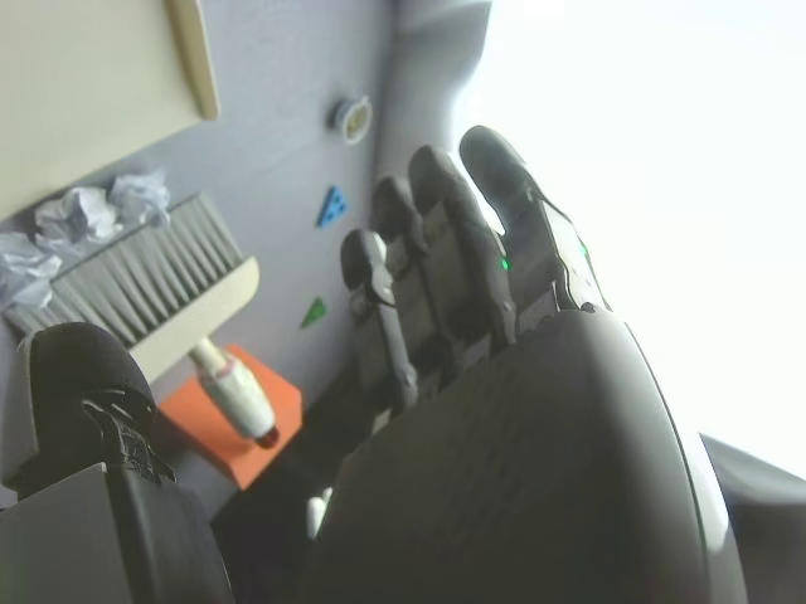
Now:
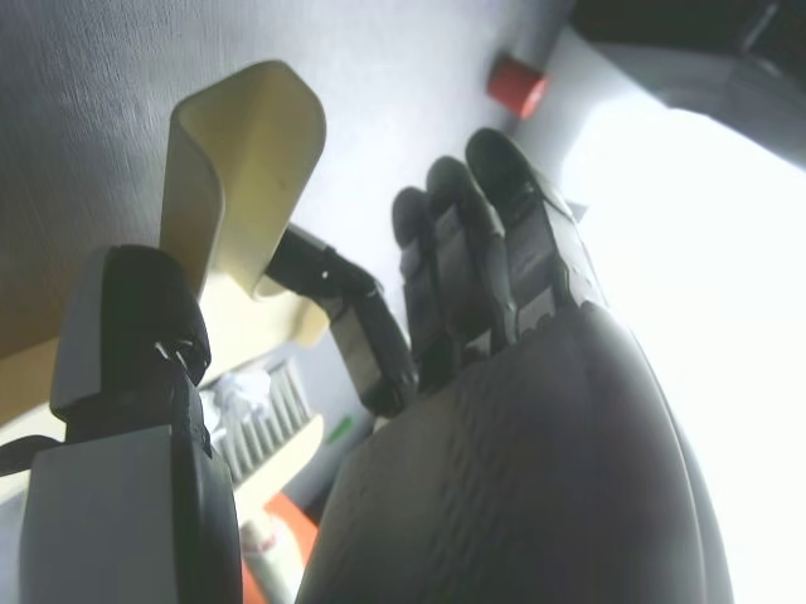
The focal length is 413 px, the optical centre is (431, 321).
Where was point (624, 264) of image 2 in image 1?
[542, 75]
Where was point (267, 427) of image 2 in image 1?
[195, 262]
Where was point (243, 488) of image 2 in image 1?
[180, 318]
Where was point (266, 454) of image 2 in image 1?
[200, 289]
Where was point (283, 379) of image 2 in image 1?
[201, 215]
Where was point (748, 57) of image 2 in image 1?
out of view
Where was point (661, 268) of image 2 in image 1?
[578, 69]
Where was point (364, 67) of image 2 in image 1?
out of view
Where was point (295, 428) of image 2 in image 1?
[227, 268]
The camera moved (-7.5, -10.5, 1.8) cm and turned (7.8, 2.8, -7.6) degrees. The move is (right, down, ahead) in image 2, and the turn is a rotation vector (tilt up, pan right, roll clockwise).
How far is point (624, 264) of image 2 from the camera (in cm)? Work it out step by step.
In image 1: (542, 75)
Lens distortion: small
Corrected for the turn = (542, 75) rotated by (-7.8, -2.8, 7.6) degrees = (540, 162)
Shift in y = 162 − 264 = -102 px
Pixels from centre = 162 − 321 = -159 px
Depth = (focal length × move down − pixels from centre × move ahead) ÷ shift = (413 × (-10.5) − (-159) × 1.8) ÷ (-102) = (-4336.5 − (-286.2)) ÷ (-102) = -4050.3 ÷ (-102) = 39.7 cm
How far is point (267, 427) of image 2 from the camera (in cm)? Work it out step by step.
In image 1: (195, 262)
Lens distortion: small
Corrected for the turn = (195, 262) rotated by (-7.8, -2.8, 7.6) degrees = (178, 285)
Shift in y = 285 − 427 = -142 px
Pixels from centre = 285 − 321 = -36 px
Depth = (focal length × move down − pixels from centre × move ahead) ÷ shift = (413 × (-10.5) − (-36) × 1.8) ÷ (-142) = (-4336.5 − (-64.8)) ÷ (-142) = -4271.7 ÷ (-142) = 30.1 cm
